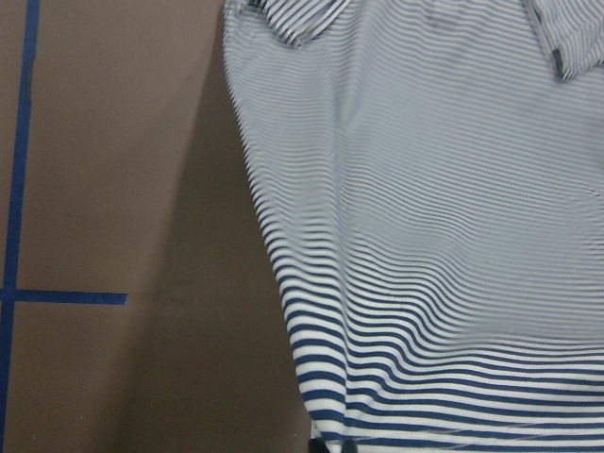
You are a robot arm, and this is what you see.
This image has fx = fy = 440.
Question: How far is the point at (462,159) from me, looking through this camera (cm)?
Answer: 40.6

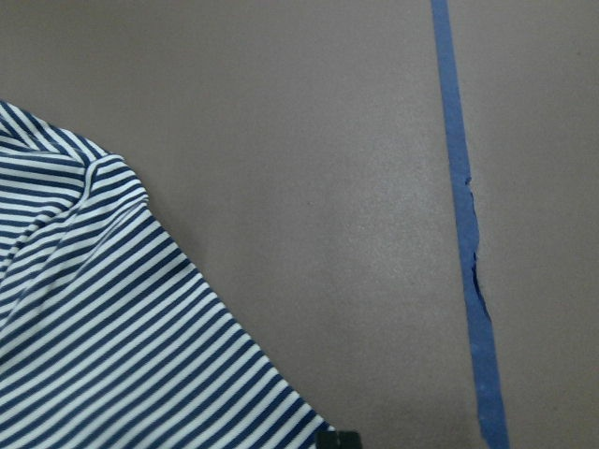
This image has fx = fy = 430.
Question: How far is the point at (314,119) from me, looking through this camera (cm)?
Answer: 24.2

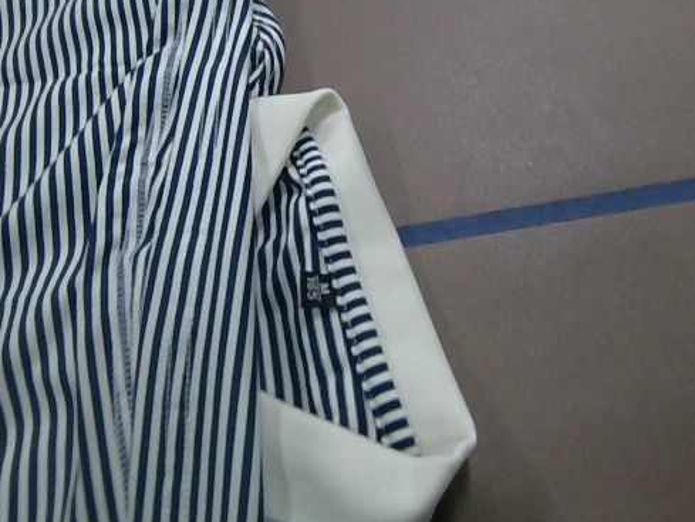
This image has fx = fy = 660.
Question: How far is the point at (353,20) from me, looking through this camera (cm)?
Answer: 31.4

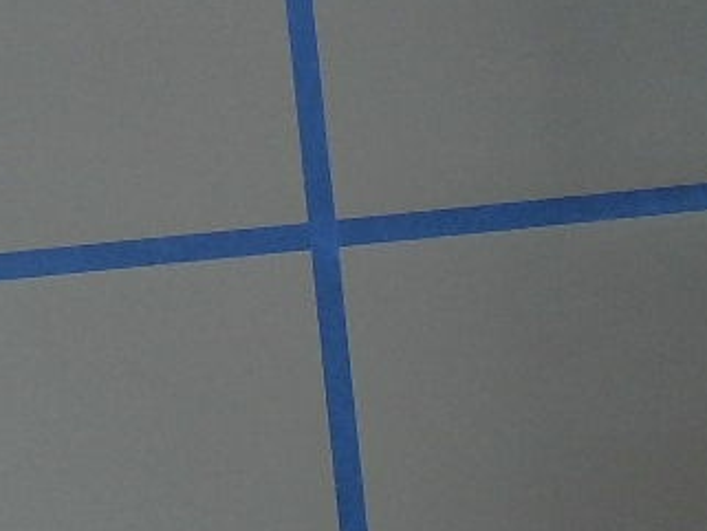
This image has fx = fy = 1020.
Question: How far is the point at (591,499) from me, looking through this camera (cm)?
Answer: 37.5

